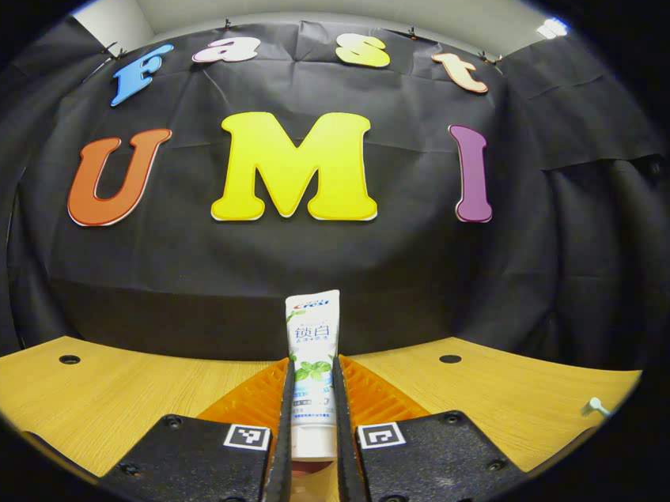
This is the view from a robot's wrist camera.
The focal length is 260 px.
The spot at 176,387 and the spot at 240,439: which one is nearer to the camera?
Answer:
the spot at 240,439
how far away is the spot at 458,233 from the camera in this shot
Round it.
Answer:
0.57 metres
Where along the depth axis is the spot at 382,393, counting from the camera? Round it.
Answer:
0.10 metres
